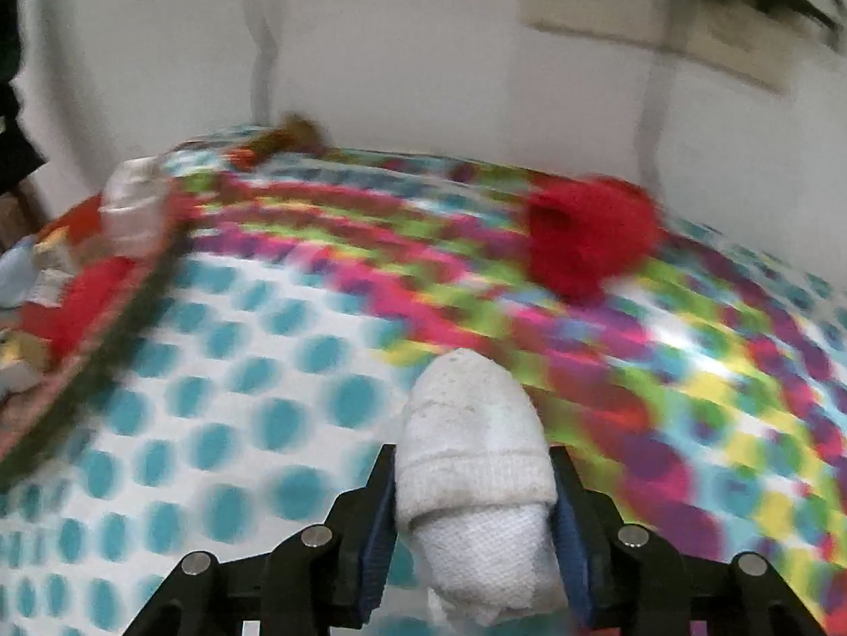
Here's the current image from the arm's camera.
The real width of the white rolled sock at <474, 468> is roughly 3.9 cm.
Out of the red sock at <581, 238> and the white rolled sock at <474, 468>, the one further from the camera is the red sock.
